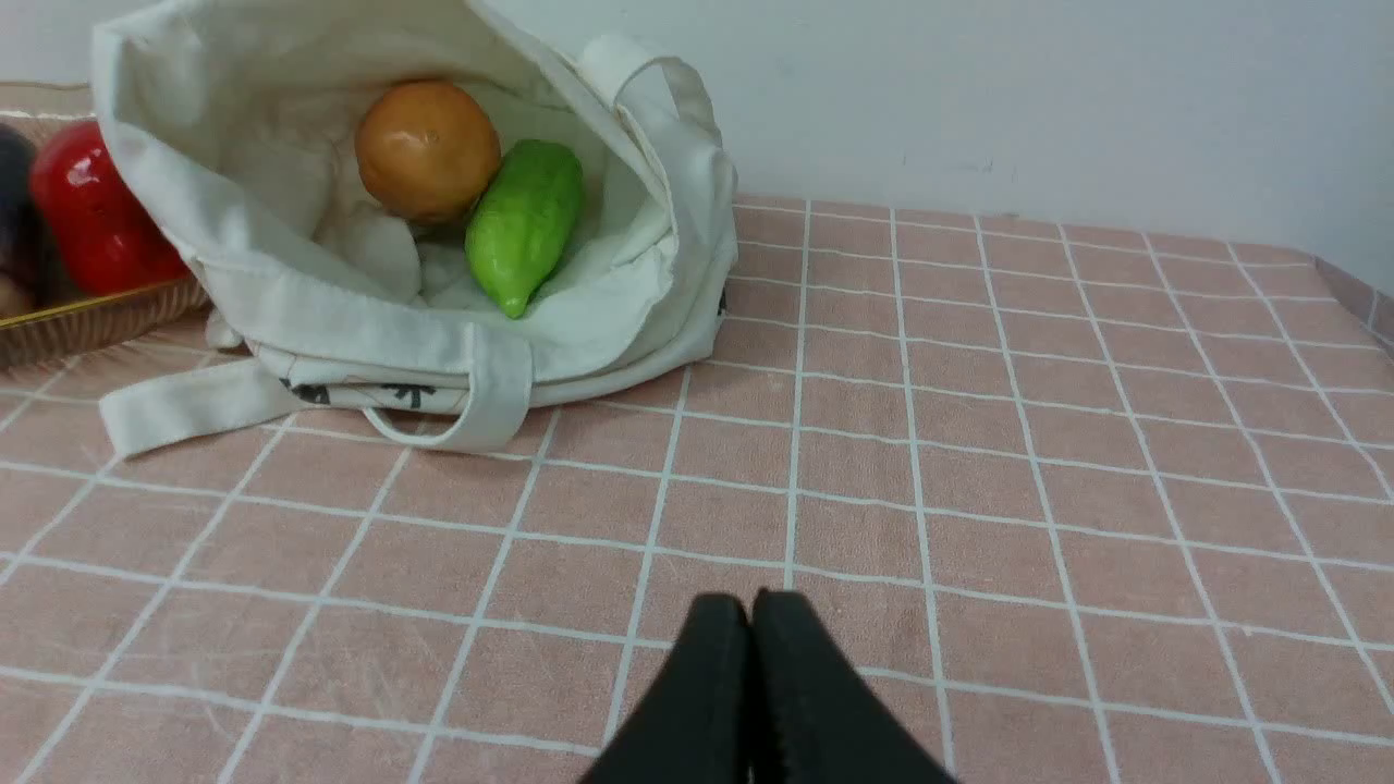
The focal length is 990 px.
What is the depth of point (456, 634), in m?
0.280
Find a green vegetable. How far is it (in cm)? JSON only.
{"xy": [529, 205], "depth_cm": 39.7}
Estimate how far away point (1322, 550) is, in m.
0.350
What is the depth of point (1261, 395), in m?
0.426
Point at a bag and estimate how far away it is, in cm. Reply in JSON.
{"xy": [240, 83], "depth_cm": 34.7}
